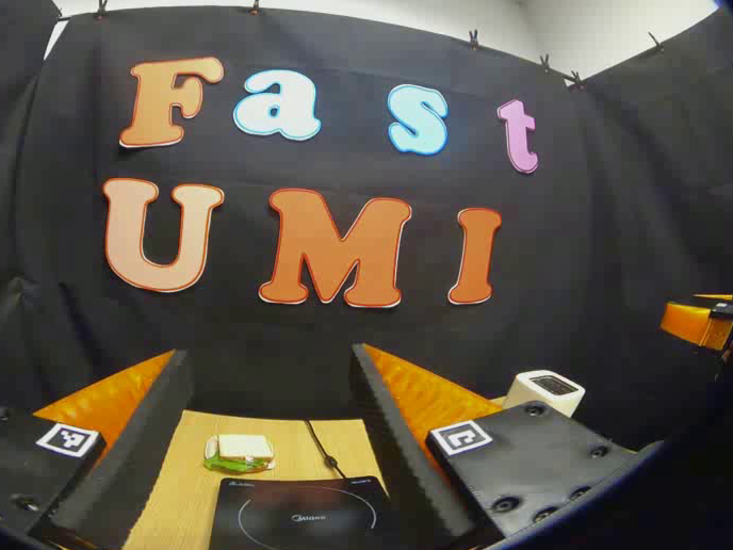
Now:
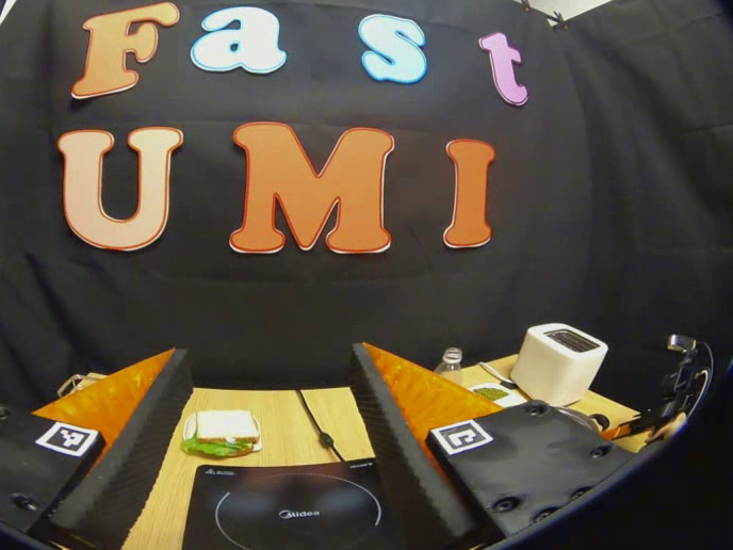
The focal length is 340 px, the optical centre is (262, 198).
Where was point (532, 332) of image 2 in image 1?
[519, 377]
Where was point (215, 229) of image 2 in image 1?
[247, 280]
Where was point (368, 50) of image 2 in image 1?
[394, 122]
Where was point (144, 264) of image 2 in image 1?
[178, 306]
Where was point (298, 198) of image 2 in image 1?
[323, 258]
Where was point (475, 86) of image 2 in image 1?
[490, 156]
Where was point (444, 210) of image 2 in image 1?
[451, 271]
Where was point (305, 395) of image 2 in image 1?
[313, 425]
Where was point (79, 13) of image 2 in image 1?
[126, 56]
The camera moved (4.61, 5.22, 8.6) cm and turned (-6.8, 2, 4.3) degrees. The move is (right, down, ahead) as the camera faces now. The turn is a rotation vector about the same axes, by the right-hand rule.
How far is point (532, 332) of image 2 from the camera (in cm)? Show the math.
Match in image 1: (519, 377)
Lens distortion: too large to triangulate
Depth ≈ 50.0 cm
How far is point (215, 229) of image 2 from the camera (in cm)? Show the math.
Match in image 1: (247, 280)
Lens distortion: too large to triangulate
Depth ≈ 69.1 cm
